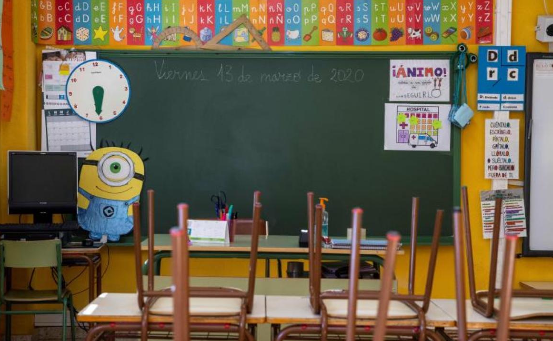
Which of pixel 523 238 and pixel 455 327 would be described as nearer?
pixel 455 327

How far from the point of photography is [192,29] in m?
4.55

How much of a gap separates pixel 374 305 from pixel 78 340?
10.2 ft

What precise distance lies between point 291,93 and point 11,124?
6.40 ft

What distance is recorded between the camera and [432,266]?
6.00 ft

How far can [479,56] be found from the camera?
4.51m

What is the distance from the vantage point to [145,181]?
178 inches

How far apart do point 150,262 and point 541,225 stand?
350cm

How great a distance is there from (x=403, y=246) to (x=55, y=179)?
2.44 m

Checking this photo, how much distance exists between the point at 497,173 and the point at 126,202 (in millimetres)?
2646

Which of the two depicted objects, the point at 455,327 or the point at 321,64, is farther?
the point at 321,64

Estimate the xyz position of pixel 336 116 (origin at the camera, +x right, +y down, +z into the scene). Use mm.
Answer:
(427, -388, 4547)

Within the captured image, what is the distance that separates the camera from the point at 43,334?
179 inches

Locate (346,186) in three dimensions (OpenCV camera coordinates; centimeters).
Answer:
(50, 12, 452)

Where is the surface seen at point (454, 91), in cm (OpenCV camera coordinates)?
(127, -56, 451)

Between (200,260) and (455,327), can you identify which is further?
(200,260)

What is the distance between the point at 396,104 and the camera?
453cm

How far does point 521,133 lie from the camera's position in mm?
4548

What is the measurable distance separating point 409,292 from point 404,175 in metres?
2.70

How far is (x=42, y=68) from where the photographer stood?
450 centimetres

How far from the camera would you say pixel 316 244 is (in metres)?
1.69
